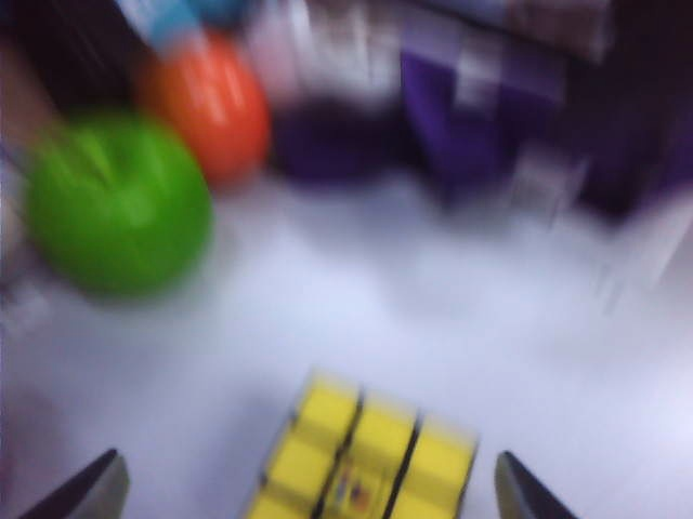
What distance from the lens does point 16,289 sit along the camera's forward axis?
229 mm

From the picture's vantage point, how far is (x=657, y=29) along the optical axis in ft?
0.417

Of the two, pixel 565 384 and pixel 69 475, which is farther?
pixel 565 384

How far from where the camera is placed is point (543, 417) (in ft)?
0.685

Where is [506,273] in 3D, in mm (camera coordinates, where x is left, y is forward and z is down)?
(-79, 259, 6)

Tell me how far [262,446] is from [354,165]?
0.568 feet

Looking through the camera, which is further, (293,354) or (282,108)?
(282,108)

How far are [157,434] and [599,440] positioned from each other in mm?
178

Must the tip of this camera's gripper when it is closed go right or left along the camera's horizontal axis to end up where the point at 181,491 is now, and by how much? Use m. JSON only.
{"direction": "left", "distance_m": 0.054}

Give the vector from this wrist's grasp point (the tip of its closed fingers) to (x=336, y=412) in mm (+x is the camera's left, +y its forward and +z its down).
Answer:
(-4, 47, 6)

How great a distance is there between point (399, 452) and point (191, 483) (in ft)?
0.298

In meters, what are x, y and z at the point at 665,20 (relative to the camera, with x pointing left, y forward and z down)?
(-0.080, 0.126, -0.062)

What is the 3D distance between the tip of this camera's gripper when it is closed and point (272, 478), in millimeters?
42

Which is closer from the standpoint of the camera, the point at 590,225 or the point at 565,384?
the point at 565,384

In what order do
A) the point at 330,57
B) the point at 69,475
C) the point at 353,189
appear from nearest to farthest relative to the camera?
the point at 69,475
the point at 330,57
the point at 353,189

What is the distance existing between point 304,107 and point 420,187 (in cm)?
8.3

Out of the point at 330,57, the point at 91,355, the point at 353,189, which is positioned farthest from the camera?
the point at 353,189

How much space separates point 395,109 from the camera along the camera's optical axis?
27.4 centimetres

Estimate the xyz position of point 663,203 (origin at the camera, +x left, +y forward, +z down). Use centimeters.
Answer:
(-18.3, 29.5, -3.4)

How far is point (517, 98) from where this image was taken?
25.6 cm

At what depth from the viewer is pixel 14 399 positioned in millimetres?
196

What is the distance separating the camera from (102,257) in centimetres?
20.8

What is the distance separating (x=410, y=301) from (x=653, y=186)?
15.6 centimetres

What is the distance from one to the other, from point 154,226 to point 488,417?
164 millimetres

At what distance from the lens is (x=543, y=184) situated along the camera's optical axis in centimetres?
30.8

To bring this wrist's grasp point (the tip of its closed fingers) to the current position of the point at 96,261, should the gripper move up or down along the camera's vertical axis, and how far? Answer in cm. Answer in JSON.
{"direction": "up", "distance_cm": 3.8}

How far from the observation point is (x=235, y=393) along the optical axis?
20.5cm
